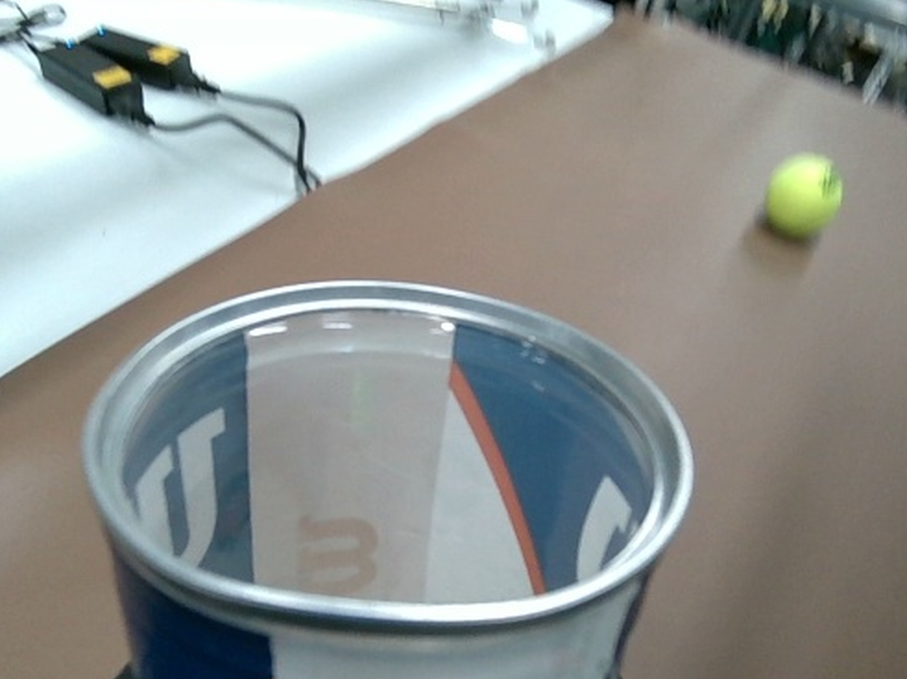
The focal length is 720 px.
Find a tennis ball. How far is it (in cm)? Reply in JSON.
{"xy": [802, 202], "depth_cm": 66.3}
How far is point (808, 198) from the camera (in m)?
0.662
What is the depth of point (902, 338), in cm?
61.2
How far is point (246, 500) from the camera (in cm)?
15.2
